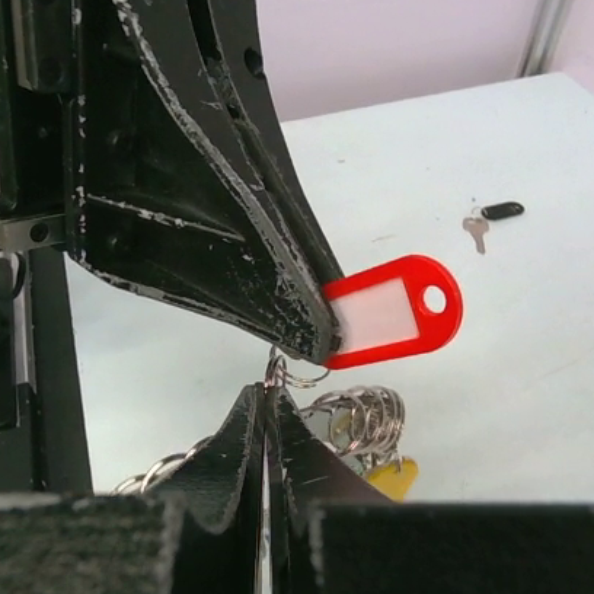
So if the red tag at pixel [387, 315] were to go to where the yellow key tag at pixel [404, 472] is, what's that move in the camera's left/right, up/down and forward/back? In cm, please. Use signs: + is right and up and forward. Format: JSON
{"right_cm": 6.8, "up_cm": -10.3, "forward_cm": 27.3}
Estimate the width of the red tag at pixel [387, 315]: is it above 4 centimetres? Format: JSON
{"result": false}
